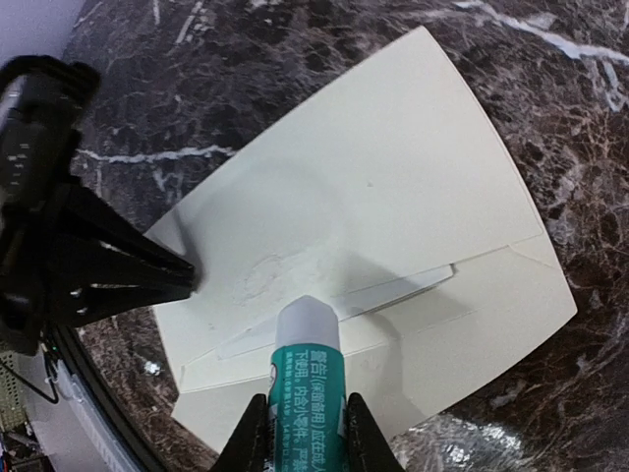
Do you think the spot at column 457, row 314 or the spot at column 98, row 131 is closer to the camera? Between the spot at column 457, row 314 and the spot at column 98, row 131, the one that comes first in depth is the spot at column 457, row 314.
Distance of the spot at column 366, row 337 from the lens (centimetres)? The spot at column 366, row 337 is at a depth of 12.9 cm.
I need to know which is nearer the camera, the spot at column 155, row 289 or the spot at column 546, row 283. Of the spot at column 546, row 283 and the spot at column 155, row 289, the one nearer the lens is the spot at column 546, row 283.
